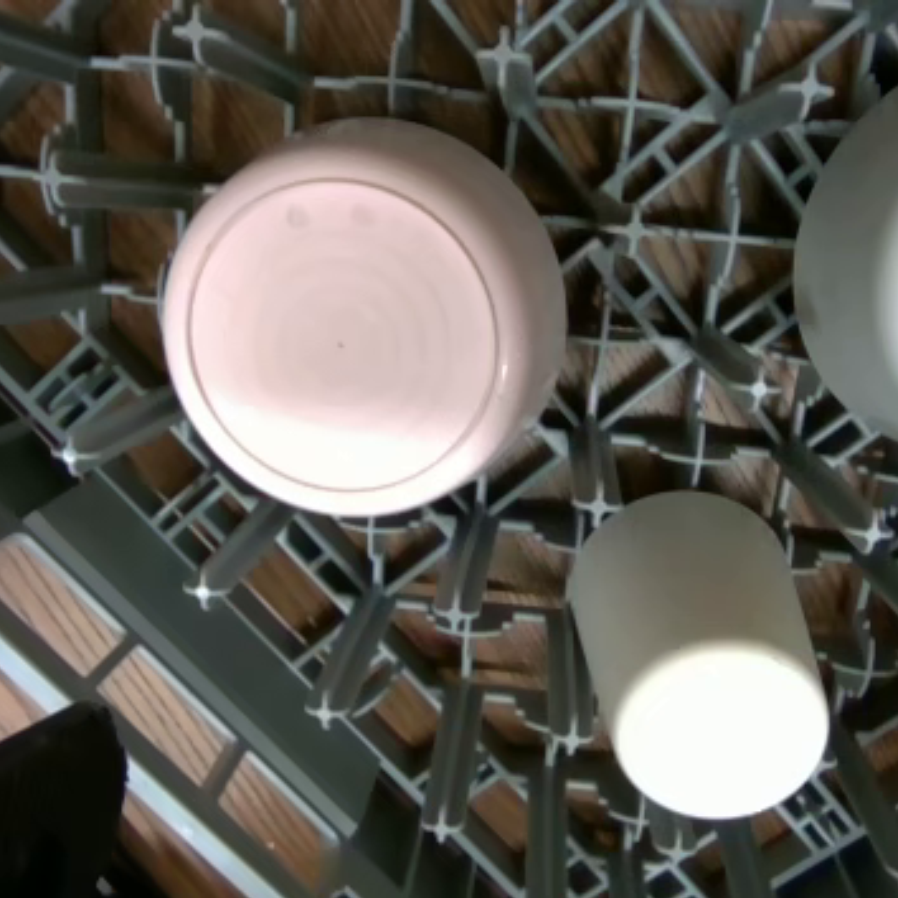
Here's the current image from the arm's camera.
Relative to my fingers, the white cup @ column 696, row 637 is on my right.
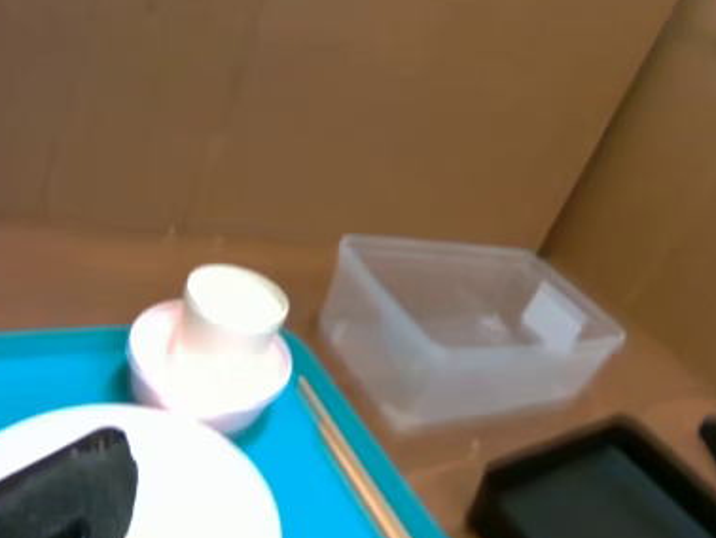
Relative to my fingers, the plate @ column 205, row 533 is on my left.
